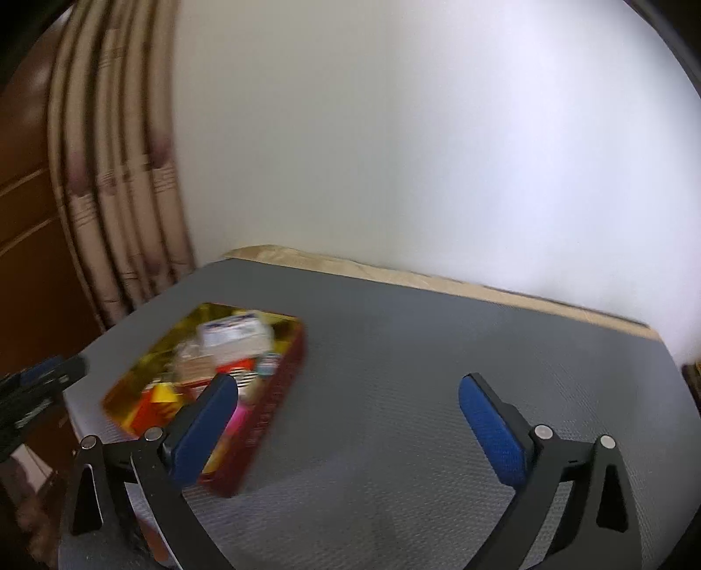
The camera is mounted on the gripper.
How far is the spot at (437,411) from where the picture was taken? Answer: 10.3in
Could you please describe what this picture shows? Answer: An open gripper with blue pads is over a grey surface with an open dark red box of assorted small items on the left, and a pale wall and a curtain are behind.
ok so the spot at (195,105) and the spot at (279,430), which one is further away from the camera in this shot Answer: the spot at (195,105)
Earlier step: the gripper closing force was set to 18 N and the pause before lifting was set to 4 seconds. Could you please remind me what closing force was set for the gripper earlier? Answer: 18 N
Ranking the bare mat @ (416,350) and the spot @ (267,421) by distance from the camera, which comes out farther? Answer: the bare mat
Can you see whether the spot at (286,452) or the spot at (350,135) is farther from the camera? Answer: the spot at (350,135)
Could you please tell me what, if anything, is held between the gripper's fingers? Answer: Nothing, the gripper is empty
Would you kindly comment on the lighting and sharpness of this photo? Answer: The wall is brightly lit while the left side is darker, and the image is somewhat soft and blurry.
